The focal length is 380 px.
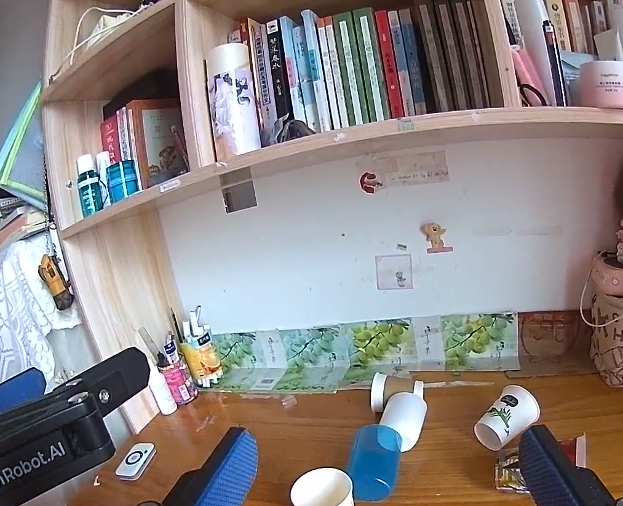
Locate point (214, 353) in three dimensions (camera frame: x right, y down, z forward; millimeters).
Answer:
(-238, 230, 874)

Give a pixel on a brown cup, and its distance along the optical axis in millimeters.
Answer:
(393, 388), 585 millimeters

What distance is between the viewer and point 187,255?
35.77 inches

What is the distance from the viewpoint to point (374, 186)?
0.712 metres

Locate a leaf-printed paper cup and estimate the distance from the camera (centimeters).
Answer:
(507, 414), 43.9 centimeters

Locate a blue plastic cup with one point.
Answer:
[375, 462]

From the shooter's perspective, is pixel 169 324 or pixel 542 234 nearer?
pixel 542 234

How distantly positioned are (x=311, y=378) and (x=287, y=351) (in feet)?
0.330

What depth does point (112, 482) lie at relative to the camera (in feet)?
1.821

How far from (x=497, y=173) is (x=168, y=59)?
2.195ft

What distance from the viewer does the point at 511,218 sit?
0.628 meters

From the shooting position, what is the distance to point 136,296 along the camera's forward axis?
813 millimetres

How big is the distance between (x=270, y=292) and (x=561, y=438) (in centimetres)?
64.8

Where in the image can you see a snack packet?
(510, 471)

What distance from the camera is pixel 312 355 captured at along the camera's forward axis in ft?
2.767

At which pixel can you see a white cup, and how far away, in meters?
(406,416), 0.507 meters

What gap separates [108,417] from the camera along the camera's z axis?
0.746m

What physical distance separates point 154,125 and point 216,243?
1.019 feet

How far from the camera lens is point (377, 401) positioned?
585mm

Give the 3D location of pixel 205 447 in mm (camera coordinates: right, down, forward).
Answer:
(-212, 345, 622)

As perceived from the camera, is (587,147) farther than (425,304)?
No

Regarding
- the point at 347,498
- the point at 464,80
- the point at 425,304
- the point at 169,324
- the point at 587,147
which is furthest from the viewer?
the point at 169,324
